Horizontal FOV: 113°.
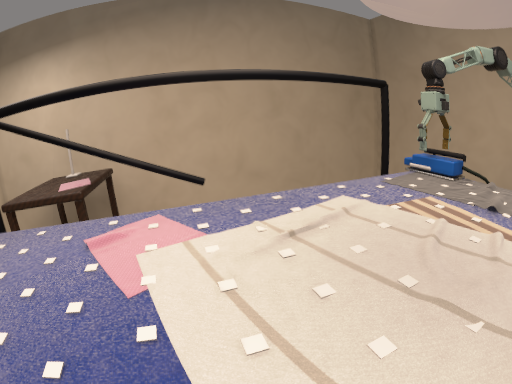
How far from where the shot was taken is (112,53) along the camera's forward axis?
6.893ft

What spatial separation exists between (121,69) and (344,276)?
2.73 meters

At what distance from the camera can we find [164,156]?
8.372 ft

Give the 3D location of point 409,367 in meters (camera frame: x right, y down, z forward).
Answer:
(0.146, 0.167, 0.176)

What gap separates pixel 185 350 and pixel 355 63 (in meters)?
3.65

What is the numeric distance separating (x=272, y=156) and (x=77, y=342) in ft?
9.24

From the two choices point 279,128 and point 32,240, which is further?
point 279,128

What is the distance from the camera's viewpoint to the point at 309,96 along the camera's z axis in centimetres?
291.8

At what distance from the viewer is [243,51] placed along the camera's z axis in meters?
2.54

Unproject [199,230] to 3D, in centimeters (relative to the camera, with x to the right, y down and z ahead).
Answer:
(-12.2, 8.3, 54.8)

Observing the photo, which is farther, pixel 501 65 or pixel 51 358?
pixel 501 65

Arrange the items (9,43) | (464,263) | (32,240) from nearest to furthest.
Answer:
(464,263), (32,240), (9,43)

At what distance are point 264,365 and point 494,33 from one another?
3074 mm

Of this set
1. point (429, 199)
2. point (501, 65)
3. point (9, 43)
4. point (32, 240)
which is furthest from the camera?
point (9, 43)

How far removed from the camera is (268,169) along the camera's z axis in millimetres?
2967

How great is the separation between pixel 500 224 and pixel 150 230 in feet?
2.73

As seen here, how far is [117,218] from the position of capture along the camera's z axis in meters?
0.64

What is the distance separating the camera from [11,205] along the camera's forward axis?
1.18m

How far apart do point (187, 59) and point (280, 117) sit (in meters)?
1.22

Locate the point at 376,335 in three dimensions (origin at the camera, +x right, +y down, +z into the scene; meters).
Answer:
(0.129, 0.154, 0.227)

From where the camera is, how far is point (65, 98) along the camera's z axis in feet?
1.86

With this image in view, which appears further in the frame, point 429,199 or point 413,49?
point 413,49

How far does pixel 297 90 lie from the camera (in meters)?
2.85
